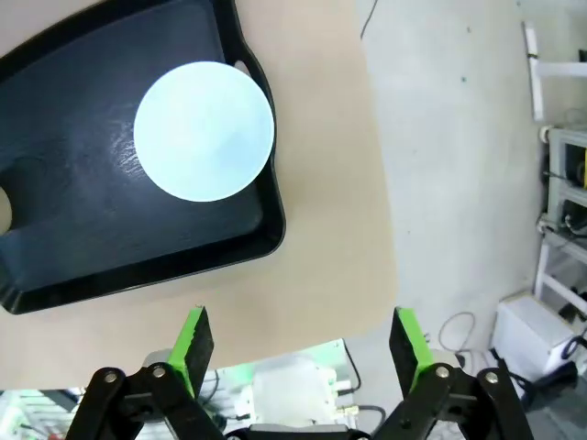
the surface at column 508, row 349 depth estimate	1.543 m.
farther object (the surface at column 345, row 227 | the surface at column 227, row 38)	The surface at column 345, row 227.
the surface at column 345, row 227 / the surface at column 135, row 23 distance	0.307 m.
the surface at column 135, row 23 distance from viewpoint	0.251 m.
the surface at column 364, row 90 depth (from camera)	0.312 m.
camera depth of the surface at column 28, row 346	0.352 m.
